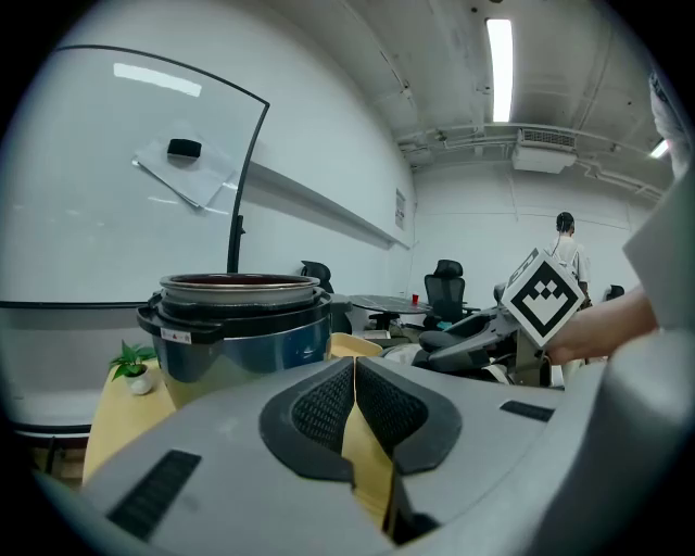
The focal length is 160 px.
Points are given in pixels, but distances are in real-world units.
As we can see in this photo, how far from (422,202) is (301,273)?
8.847 ft

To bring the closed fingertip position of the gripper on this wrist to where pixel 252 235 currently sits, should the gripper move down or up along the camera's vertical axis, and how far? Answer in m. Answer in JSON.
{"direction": "up", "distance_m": 0.295}

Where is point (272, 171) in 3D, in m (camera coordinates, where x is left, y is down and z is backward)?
(0.410, -0.565, -0.727)

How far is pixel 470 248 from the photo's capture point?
7.479 ft

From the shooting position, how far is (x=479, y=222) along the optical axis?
219.6cm

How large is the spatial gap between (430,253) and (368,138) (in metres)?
2.006

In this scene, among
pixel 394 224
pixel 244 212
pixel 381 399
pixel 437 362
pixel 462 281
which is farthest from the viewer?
pixel 394 224

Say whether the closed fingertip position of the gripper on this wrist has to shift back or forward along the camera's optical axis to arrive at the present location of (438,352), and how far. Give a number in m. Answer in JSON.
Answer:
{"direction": "forward", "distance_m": 0.072}

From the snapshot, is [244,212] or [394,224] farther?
[394,224]

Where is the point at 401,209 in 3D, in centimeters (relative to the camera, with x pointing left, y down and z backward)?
(-76.9, -103.8, -229.8)

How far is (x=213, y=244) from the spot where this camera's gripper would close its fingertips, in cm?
60.9

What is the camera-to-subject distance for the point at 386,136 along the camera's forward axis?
5.764 ft

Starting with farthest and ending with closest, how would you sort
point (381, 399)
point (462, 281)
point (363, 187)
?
point (462, 281), point (363, 187), point (381, 399)

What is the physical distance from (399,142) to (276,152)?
2251 mm

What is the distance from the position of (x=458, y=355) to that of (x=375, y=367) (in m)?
0.133

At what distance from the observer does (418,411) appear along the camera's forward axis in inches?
2.29

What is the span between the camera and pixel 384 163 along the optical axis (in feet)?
5.777

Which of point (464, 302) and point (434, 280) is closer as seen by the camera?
point (434, 280)

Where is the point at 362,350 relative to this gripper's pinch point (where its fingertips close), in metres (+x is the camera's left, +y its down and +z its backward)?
(-0.026, 0.145, -0.318)

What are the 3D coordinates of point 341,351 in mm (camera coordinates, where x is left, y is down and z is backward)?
(24, 208, -442)

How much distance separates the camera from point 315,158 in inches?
36.84

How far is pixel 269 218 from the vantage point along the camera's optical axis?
90.2 cm

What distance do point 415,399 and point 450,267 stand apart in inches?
74.47

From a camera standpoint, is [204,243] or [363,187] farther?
[363,187]

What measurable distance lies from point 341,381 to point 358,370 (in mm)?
14

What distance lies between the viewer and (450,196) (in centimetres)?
245.1

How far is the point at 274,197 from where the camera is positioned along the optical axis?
90.1 cm
